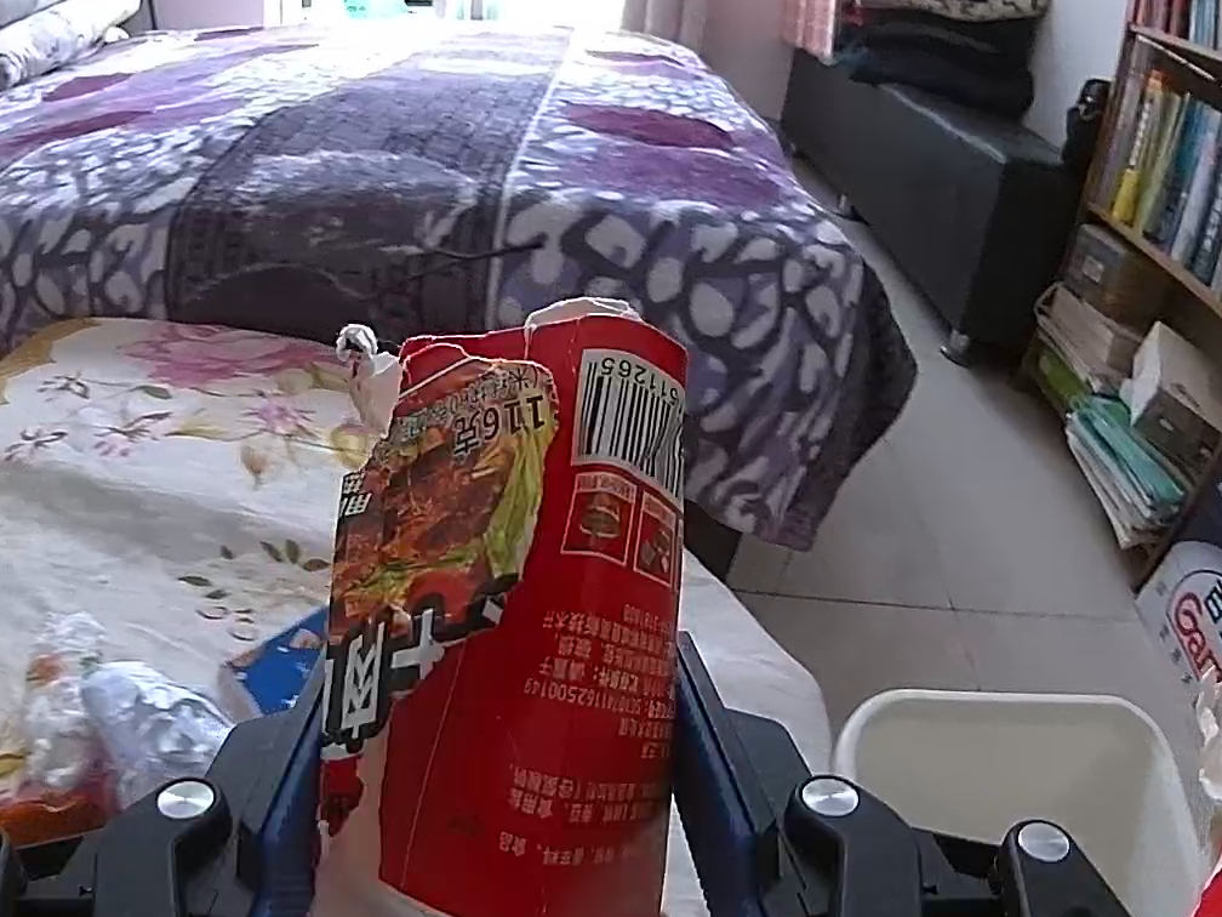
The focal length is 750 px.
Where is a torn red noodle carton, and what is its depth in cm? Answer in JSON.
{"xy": [525, 630], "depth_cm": 8.4}
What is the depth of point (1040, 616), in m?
0.695
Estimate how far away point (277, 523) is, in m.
0.369
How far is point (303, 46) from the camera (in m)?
1.222
